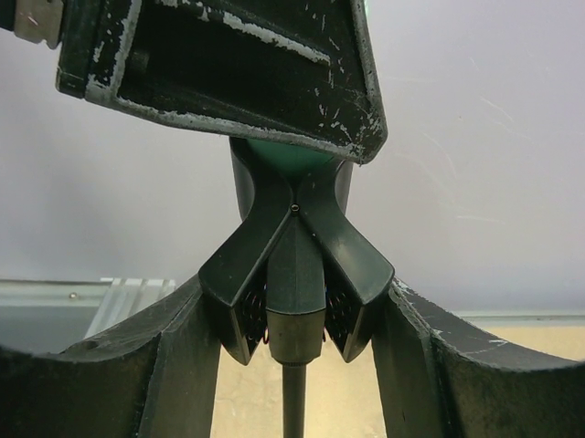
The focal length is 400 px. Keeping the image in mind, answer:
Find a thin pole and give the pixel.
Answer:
(295, 401)

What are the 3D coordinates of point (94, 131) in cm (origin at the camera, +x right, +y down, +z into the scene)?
(-21.2, -9.3, 42.8)

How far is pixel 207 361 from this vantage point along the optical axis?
107mm

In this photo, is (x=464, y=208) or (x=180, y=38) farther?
(x=464, y=208)

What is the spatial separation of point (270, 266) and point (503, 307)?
572 mm

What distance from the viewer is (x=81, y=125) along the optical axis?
0.42m

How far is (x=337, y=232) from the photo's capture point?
113mm

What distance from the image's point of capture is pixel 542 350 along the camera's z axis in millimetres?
476

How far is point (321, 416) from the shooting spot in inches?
15.99

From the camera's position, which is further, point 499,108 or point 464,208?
point 464,208

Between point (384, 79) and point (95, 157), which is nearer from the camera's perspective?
point (384, 79)

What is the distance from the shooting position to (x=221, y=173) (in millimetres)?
458

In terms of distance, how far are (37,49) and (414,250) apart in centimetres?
47.5

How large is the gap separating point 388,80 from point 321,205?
32.9 cm

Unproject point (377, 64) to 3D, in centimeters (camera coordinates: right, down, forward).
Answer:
(8.5, -15.5, 39.5)

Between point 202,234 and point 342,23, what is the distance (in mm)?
433

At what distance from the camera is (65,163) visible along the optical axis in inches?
17.67

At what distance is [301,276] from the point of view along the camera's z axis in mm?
106
